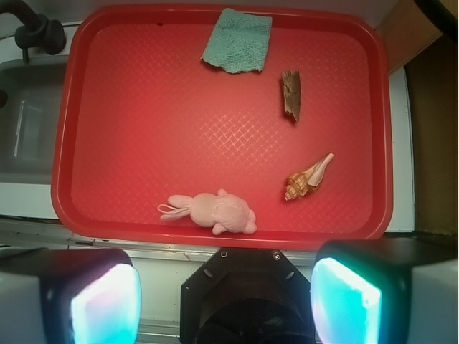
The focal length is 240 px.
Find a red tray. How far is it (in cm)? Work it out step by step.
Pixel: (143, 107)
Edges: (60, 117), (390, 135)
Apparent size = √((390 − 60)² + (135 − 117)²) = 330 px
Real size ≈ 41.9 cm
Distance from the camera = focal length × real size ÷ apparent size = 240 × 41.9 ÷ 330 = 30.5 cm
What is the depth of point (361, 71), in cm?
30.8
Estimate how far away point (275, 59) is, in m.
0.311
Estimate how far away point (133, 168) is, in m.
0.300
